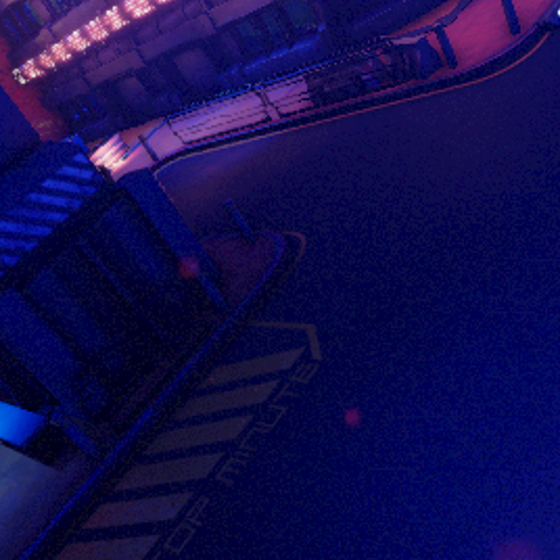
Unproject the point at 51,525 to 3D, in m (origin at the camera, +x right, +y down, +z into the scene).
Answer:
(-3.52, 3.82, 9.94)

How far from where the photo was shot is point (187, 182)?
21.7 m

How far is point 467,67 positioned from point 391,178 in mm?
4137

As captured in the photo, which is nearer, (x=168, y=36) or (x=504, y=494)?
(x=504, y=494)

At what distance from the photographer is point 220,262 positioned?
14674 mm

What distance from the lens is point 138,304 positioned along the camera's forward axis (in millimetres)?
12297

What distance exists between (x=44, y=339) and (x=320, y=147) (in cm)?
927

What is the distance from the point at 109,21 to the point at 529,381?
25624 millimetres

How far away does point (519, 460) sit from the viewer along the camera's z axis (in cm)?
684

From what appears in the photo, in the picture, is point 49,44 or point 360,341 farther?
point 49,44

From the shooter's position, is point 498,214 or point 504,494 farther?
point 498,214

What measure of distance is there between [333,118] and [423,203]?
24.3 feet

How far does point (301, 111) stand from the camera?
20.4 metres

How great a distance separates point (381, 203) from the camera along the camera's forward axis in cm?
1334

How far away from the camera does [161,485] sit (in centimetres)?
964

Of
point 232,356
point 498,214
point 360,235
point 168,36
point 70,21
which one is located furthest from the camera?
point 70,21

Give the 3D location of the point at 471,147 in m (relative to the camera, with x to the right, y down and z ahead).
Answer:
(3.69, -2.47, 13.26)

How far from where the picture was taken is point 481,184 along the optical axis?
1189cm

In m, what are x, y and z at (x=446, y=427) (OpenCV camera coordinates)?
(1.96, 1.77, 7.73)

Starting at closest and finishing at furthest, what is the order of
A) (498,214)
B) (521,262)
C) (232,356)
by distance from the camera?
(521,262)
(498,214)
(232,356)

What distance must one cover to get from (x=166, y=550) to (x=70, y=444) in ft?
13.0

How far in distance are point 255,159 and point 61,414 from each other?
11.2 meters

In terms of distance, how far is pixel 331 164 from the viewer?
1642cm
